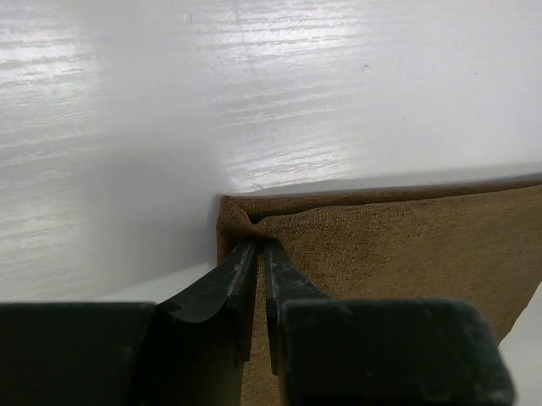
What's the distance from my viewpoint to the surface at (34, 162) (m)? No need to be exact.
0.11m.

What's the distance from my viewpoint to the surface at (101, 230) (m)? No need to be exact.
0.13m.

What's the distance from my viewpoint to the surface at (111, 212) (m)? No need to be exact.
0.13m.

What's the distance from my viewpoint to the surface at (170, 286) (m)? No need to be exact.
0.15m.

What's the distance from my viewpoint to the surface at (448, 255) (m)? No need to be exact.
0.19m.

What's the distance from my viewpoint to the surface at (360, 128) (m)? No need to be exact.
0.15m.

